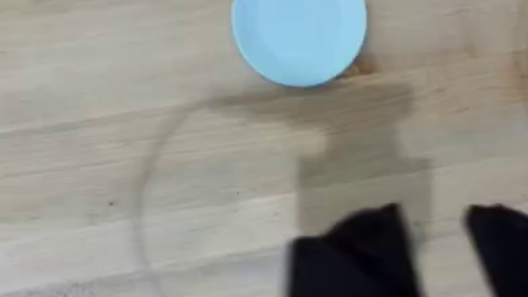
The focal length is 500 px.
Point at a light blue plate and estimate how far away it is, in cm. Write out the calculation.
Pixel: (297, 17)
Edges: (232, 18), (368, 18)
Apparent size = 368 - 232 = 136 px
Actual size: about 11.6 cm
Distance = focal length * actual size / apparent size = 500 * 11.6 / 136 = 42.6 cm
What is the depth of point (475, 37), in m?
0.439
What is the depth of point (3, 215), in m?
0.431
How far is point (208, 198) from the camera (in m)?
0.440
